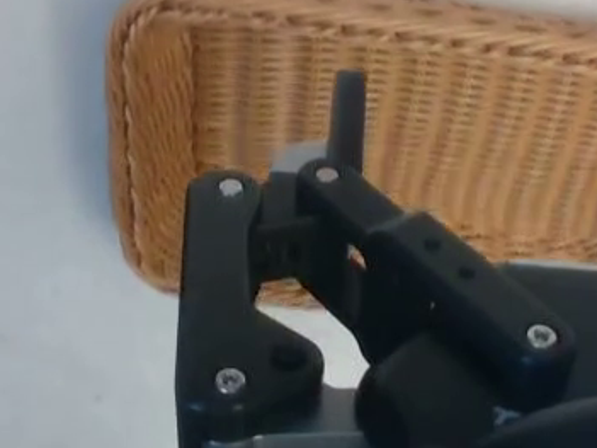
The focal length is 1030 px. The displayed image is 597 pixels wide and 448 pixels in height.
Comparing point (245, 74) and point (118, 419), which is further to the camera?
point (118, 419)

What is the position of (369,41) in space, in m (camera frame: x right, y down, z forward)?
(0.031, -0.078, 0.443)

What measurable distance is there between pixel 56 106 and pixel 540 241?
0.274m

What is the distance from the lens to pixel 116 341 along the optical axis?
0.685 meters

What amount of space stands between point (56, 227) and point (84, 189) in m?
0.036

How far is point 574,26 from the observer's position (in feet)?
1.615

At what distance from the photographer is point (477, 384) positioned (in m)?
0.136

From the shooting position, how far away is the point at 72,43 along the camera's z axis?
21.13 inches

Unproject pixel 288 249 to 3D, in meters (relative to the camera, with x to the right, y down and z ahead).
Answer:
(-0.002, 0.004, 0.180)

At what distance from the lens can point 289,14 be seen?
437 millimetres

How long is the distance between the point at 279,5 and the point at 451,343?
12.36 inches

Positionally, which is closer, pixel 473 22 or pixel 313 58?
pixel 473 22

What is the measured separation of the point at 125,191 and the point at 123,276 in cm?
14.0

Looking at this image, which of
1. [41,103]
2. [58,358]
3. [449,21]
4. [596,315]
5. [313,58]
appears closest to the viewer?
[596,315]

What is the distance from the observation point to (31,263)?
25.28 inches

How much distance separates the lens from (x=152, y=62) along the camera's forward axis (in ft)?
1.580

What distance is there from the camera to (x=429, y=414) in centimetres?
13.1

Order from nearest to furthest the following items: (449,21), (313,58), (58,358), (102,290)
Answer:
(449,21) → (313,58) → (102,290) → (58,358)

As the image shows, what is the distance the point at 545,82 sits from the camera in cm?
51.4

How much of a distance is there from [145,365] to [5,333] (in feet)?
0.293

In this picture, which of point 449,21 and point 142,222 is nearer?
point 449,21

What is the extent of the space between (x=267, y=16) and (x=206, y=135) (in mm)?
120

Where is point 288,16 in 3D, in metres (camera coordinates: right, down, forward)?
(-0.004, -0.086, 0.438)
